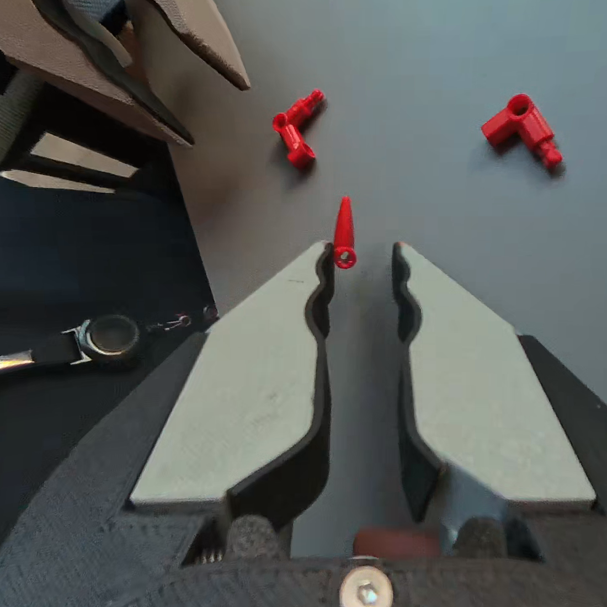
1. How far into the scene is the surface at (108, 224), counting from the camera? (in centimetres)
28.8 centimetres
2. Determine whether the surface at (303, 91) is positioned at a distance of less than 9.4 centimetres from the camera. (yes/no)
No
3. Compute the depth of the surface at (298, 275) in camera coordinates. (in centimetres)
11.6 centimetres
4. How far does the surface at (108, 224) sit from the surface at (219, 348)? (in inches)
8.8 inches
